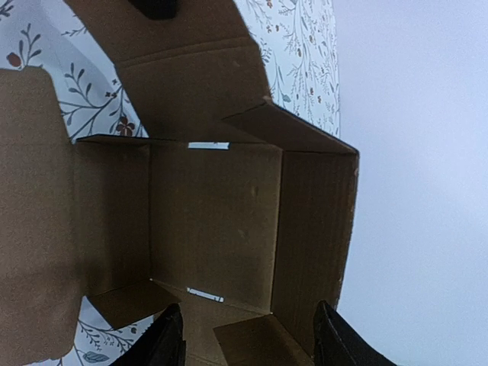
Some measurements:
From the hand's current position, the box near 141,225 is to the left.
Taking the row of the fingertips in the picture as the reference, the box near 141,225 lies above it.
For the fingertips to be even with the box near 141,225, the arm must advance 9.1 centimetres.
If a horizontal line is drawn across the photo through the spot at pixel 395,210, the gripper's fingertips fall below it.
